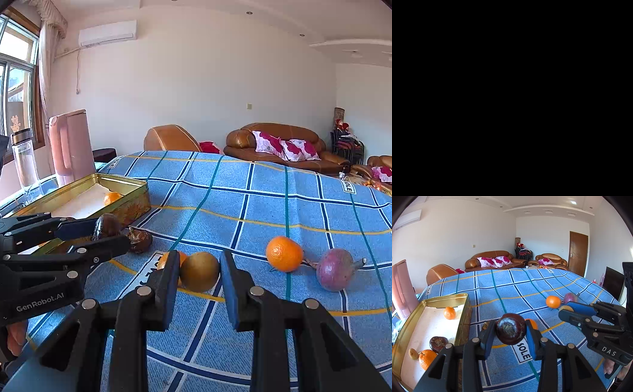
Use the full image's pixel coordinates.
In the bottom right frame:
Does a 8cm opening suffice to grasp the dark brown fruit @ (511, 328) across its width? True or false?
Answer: True.
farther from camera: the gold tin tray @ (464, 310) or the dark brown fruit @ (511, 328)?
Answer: gold tin tray
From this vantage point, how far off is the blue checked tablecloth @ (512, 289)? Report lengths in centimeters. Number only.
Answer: 34.9
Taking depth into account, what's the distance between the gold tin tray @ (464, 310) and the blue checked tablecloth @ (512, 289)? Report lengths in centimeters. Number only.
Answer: 20.8
